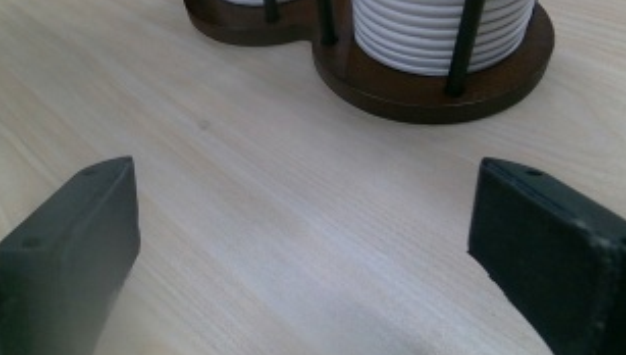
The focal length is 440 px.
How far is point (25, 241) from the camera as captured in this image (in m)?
0.062

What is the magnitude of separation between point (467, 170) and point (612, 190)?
0.151ft

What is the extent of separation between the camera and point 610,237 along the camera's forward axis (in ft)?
0.224

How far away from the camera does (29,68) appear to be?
0.798ft

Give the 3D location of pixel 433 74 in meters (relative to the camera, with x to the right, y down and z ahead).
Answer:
(0.049, -0.043, 0.187)

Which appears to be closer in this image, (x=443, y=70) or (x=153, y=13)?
(x=443, y=70)

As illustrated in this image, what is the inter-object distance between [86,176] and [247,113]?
12.3 centimetres

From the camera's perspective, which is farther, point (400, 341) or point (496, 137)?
point (496, 137)

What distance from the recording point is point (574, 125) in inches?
7.18

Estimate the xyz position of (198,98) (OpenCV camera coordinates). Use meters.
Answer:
(-0.057, -0.039, 0.212)

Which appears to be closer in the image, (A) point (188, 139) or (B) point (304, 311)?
(B) point (304, 311)

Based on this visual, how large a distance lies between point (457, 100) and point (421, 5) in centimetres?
4.1

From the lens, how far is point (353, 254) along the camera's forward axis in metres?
0.157

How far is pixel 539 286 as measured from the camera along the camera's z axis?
0.082 metres

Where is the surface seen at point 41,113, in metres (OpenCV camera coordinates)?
(-0.143, -0.034, 0.217)

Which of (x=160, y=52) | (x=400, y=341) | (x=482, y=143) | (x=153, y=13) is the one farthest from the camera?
(x=153, y=13)

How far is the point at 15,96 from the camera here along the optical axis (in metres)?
0.228

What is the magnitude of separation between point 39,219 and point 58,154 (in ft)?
0.498

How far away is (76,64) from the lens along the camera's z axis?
24.0cm

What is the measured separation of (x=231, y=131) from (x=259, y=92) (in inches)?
1.06

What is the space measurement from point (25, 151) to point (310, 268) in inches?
6.03

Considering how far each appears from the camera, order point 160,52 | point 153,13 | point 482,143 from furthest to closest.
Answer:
point 153,13
point 160,52
point 482,143

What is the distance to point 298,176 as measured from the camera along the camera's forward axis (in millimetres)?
178
